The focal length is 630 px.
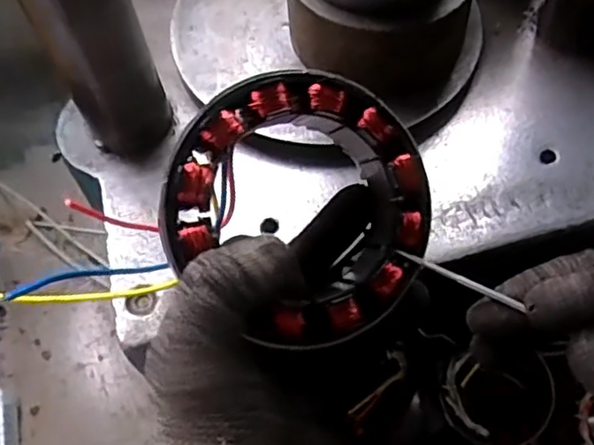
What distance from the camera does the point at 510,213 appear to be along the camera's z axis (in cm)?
46.2

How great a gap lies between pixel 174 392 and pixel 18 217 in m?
0.836

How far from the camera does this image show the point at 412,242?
0.916 ft

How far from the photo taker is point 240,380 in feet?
0.765

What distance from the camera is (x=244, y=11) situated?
21.63 inches

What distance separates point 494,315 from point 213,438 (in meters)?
0.123

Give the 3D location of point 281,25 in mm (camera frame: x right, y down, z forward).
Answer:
(-13, -171, 541)

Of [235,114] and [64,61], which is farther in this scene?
[64,61]

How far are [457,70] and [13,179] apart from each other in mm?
780

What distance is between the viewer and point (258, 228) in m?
0.469

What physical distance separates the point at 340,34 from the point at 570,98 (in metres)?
0.213

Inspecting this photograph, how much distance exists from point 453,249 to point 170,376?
276 millimetres

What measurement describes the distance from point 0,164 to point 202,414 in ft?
3.084

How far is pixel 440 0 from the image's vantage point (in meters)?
0.451

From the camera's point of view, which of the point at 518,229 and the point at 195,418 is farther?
the point at 518,229

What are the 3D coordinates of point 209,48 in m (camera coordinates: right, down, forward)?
(-0.073, -0.147, 0.531)

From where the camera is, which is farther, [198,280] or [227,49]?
[227,49]

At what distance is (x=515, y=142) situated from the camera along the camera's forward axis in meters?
0.492

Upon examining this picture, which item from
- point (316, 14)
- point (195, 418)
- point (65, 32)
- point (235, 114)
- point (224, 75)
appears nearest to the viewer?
point (195, 418)

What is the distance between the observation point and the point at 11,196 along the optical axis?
3.167 feet

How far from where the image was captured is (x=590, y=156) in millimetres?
482

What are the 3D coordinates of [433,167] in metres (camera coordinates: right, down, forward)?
(0.108, -0.043, 0.488)

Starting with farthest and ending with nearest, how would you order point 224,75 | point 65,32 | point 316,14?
1. point 224,75
2. point 316,14
3. point 65,32
